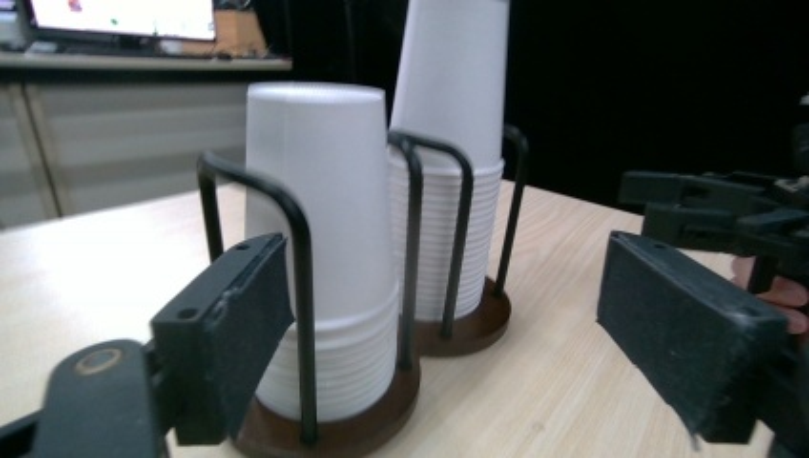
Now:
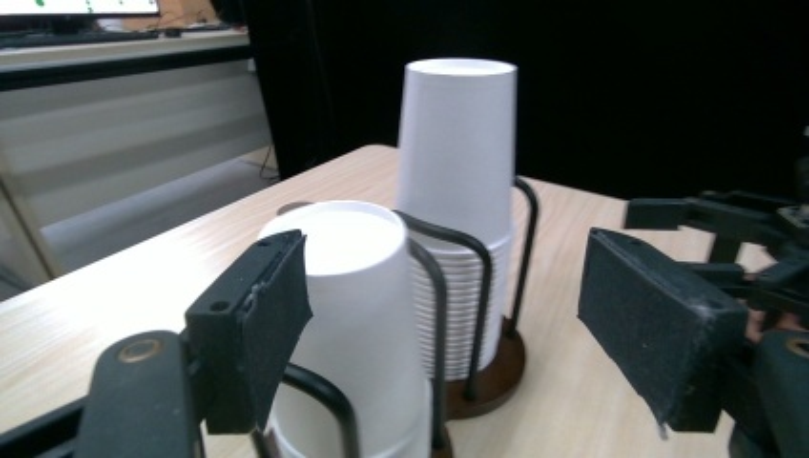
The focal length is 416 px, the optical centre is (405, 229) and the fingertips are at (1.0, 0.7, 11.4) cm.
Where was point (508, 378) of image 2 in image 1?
[487, 328]
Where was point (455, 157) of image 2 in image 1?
[448, 74]
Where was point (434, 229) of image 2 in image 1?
[422, 138]
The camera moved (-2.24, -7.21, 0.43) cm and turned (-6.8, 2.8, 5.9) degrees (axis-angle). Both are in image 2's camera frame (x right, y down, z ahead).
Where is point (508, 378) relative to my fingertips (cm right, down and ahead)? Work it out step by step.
Match in image 1: (487, 328)
Lens distortion: small
Corrected for the turn = (487, 328) rotated by (6.8, -2.8, -5.9) degrees = (472, 269)
Disparity in y = 269 - 378 = -109 px
Pixels from centre = 269 - 229 = 40 px
Depth = (focal length × move down - pixels from centre × move ahead) / disparity = (416 × (-7.21) - 40 × 0.43) / (-109) = (-2999.36 - 17.2) / (-109) = -3016.56 / (-109) = 27.7 cm
Right of the camera = (x - centre x) × depth / focal length = (508 - 405) × 27.7 / 416 = 6.9 cm
Down from the camera = (y - centre y) × depth / focal length = (378 - 229) × 27.7 / 416 = 9.9 cm
From the fingertips = (right, down, depth) - fingertips = (6.9, 9.9, 27.7) - (1.0, 0.7, 11.4) = (5.9, 9.2, 16.3) cm
Between the fingers? no
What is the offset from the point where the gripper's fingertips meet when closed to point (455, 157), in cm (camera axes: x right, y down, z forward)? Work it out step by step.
Match in image 1: (448, 74)
Lens distortion: small
Corrected for the turn = (448, 74) rotated by (6.8, -2.8, -5.9) degrees = (410, 13)
Disparity in y = 13 - 157 = -144 px
Pixels from centre = 13 - 229 = -216 px
Depth = (focal length × move down - pixels from centre × move ahead) / disparity = (416 × (-7.21) - (-216) × 0.43) / (-144) = (-2999.36 - (-92.88)) / (-144) = -2906.48 / (-144) = 20.2 cm
Right of the camera = (x - centre x) × depth / focal length = (455 - 405) × 20.2 / 416 = 2.4 cm
Down from the camera = (y - centre y) × depth / focal length = (157 - 229) × 20.2 / 416 = -3.5 cm
From the fingertips = (right, down, depth) - fingertips = (2.4, -3.5, 20.2) - (1.0, 0.7, 11.4) = (1.4, -4.2, 8.8) cm
Between the fingers? no
